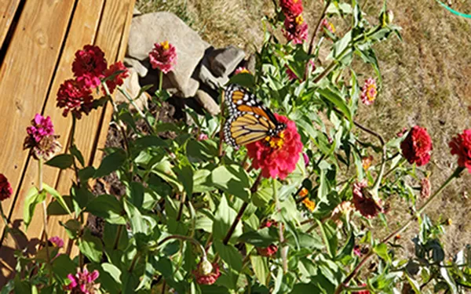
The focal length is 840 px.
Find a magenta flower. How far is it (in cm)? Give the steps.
Position in the image: (163, 56)
Edge pixels: (162, 41), (164, 73)
Apparent size = sqrt((164 - 162)**2 + (73 - 41)**2) = 32 px
Physical size ~ 5.0 cm
Distance from the camera = focal length * physical size / apparent size = 840 * 5.0 / 32 = 131.2 cm
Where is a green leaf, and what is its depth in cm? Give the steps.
Position in the image: (224, 221)
Edge pixels: (223, 195), (231, 240)
Apparent size = sqrt((231 - 223)**2 + (240 - 195)**2) = 46 px
Physical size ~ 5.4 cm
Distance from the camera = focal length * physical size / apparent size = 840 * 5.4 / 46 = 98.6 cm
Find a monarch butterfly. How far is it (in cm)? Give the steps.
Position in the image: (247, 117)
Edge pixels: (224, 90), (264, 137)
Apparent size = sqrt((264 - 224)**2 + (137 - 90)**2) = 62 px
Physical size ~ 7.1 cm
Distance from the camera = focal length * physical size / apparent size = 840 * 7.1 / 62 = 96.2 cm
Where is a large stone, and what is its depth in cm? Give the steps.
Position in the image: (175, 37)
Edge pixels: (134, 17), (195, 67)
Apparent size = sqrt((195 - 134)**2 + (67 - 17)**2) = 79 px
Physical size ~ 17.0 cm
Distance from the camera = focal length * physical size / apparent size = 840 * 17.0 / 79 = 180.8 cm
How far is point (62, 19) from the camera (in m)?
1.440
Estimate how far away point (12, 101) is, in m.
1.316
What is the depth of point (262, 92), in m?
1.052
